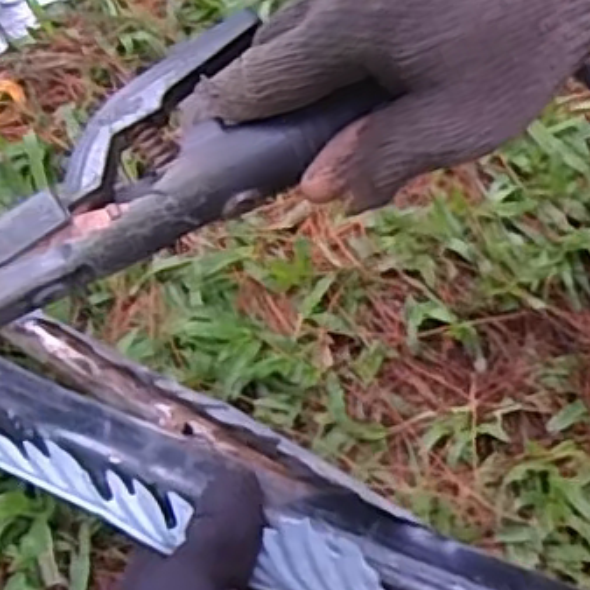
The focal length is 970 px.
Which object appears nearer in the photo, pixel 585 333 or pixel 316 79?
pixel 316 79

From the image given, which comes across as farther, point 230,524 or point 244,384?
point 244,384

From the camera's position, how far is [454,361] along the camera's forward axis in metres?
0.606

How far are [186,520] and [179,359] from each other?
0.173 m

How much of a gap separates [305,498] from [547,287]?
253 mm

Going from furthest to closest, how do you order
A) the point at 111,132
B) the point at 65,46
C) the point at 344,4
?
1. the point at 65,46
2. the point at 111,132
3. the point at 344,4

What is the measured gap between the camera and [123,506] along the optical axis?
44.6 cm

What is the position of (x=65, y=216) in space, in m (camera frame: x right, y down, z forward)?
(-0.091, -0.031, 0.385)

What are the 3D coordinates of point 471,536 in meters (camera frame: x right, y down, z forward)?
(0.098, 0.133, 0.553)

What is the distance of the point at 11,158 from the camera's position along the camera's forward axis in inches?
25.62

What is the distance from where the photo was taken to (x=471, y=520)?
0.555m

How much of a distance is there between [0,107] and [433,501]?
39.5 cm

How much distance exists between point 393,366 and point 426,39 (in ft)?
0.975

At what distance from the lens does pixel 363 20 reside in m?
0.340

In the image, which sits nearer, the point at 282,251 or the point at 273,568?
the point at 273,568

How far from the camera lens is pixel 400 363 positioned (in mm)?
603

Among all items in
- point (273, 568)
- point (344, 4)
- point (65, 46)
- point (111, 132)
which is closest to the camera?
point (344, 4)

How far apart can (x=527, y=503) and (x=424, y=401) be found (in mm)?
86

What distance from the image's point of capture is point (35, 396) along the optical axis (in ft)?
1.530

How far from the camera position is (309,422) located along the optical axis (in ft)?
1.915

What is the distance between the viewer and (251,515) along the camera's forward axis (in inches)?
16.25

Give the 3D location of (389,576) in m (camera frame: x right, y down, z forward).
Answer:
(0.041, 0.123, 0.436)

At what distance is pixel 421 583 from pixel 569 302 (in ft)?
0.866
